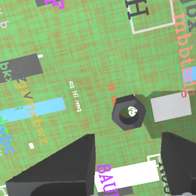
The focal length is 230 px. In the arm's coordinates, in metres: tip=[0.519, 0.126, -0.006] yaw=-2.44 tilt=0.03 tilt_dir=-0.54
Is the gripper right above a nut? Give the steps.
Nut: pixel (131, 120)
Spot straight below the gripper: (123, 105)
Error right in the picture: about 0.007 m
Error up in the picture: about -0.011 m
Picture right, in the arm's axes = (cos(yaw), sin(yaw)) = (cos(-2.44), sin(-2.44)) = (-0.764, -0.645)
Picture up, in the arm's axes = (-sin(yaw), cos(yaw)) = (0.645, -0.764)
Move = error right * picture right + error up * picture up = 0.007 * (-0.764, -0.645) + (-0.011) * (0.645, -0.764) = (-0.012, 0.004) m
New position = tip + move = (0.519, 0.126) + (-0.012, 0.004) = (0.507, 0.130) m
Length of the move = sqrt((-0.012)^2 + 0.004^2) = 0.013 m
Lined up (within 0.02 m)? 0.013 < 0.02, so yes
